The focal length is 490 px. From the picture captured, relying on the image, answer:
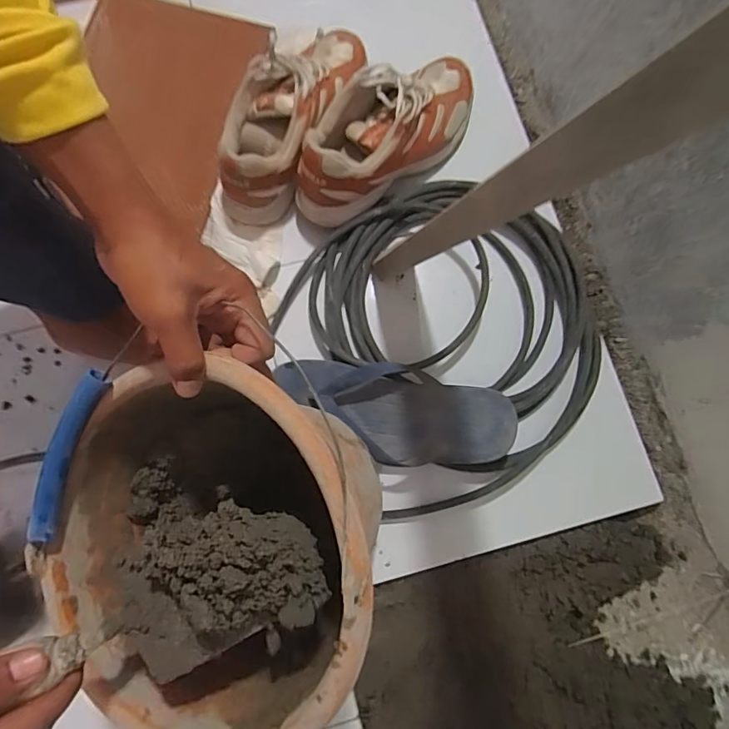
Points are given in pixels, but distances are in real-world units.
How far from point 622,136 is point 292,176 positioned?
0.471 meters

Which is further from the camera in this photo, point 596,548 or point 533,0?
point 533,0

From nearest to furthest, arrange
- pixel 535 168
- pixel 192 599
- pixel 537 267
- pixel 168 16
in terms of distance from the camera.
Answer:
pixel 535 168, pixel 192 599, pixel 537 267, pixel 168 16

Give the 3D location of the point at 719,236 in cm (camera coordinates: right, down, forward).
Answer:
(33.0, -11.9, 45.6)

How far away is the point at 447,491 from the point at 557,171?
0.429 m

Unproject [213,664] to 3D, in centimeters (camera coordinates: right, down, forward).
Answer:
(-12.9, 25.5, 41.8)

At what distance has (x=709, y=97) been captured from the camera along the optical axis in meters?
0.137

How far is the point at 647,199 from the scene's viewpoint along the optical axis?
0.536 metres

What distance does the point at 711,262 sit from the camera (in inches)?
18.62

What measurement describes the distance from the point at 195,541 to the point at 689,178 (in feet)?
1.765

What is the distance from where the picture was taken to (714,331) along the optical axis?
49.2 cm

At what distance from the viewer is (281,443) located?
466mm

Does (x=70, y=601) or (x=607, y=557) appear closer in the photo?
(x=70, y=601)

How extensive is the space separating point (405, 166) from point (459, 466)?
0.368 meters

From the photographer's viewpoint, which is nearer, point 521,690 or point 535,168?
point 535,168

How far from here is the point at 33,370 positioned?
60.6 cm

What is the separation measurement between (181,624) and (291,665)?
113 mm

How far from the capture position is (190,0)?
71.7 cm

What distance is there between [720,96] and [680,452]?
56.9 cm

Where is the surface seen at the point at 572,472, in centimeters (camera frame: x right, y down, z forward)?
(25.1, 13.0, 59.4)

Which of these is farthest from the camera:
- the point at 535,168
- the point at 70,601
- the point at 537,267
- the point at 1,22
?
the point at 537,267

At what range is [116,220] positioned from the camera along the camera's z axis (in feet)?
0.986

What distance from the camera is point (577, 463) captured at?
59.6 cm
